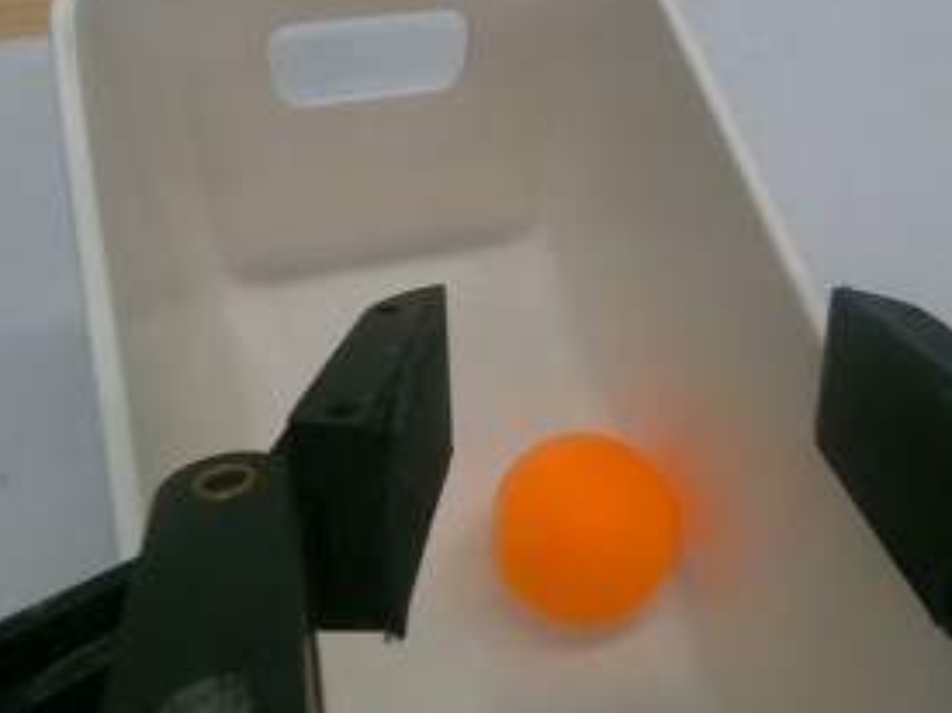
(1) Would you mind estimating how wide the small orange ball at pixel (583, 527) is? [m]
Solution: Approximately 0.044 meters
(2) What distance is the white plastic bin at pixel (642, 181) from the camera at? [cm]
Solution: Approximately 15.5 centimeters
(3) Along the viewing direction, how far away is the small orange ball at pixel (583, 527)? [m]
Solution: Approximately 0.167 meters
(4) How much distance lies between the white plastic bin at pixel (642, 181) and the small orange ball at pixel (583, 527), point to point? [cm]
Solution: Approximately 7.6 centimeters
